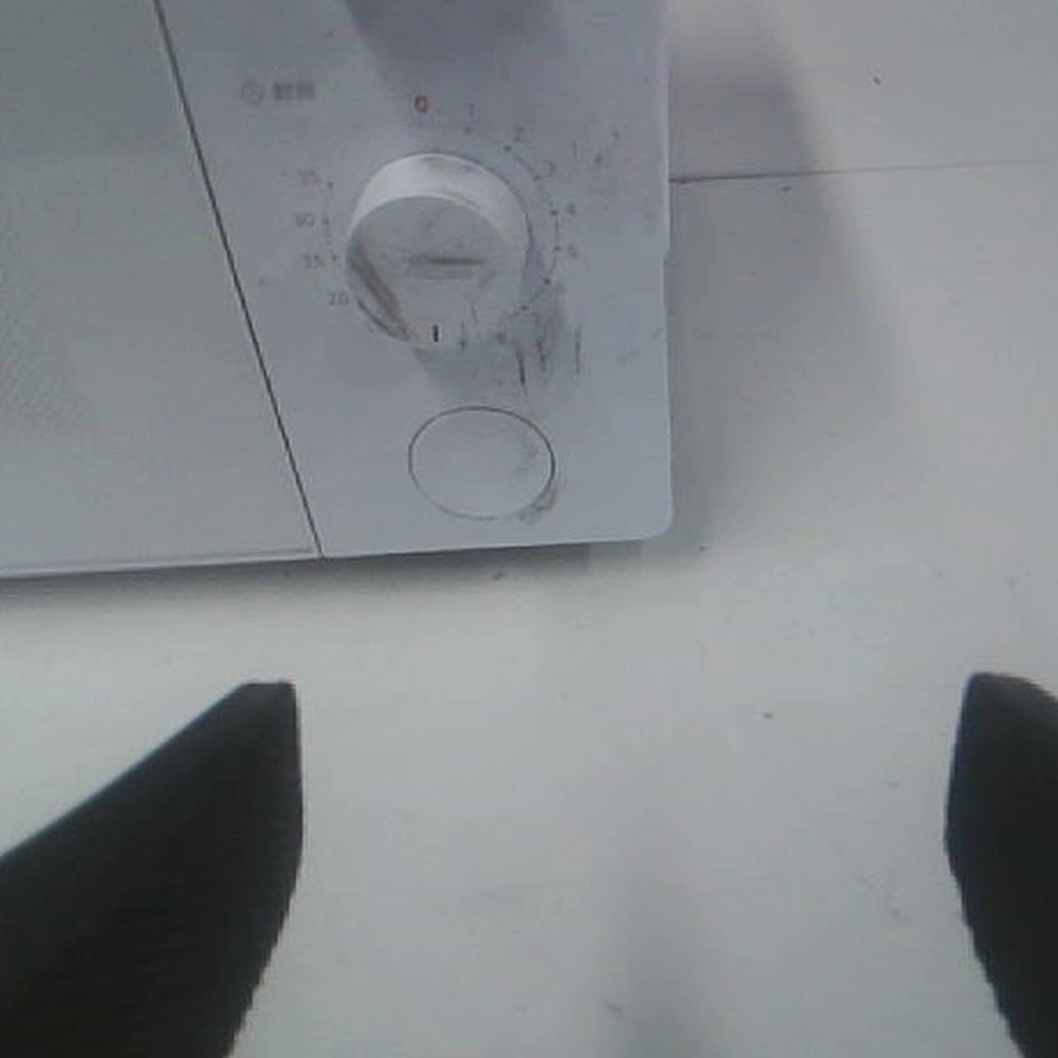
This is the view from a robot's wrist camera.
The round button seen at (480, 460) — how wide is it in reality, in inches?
Somewhere near 1.4in.
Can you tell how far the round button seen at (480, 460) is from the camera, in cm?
Depth: 28.2cm.
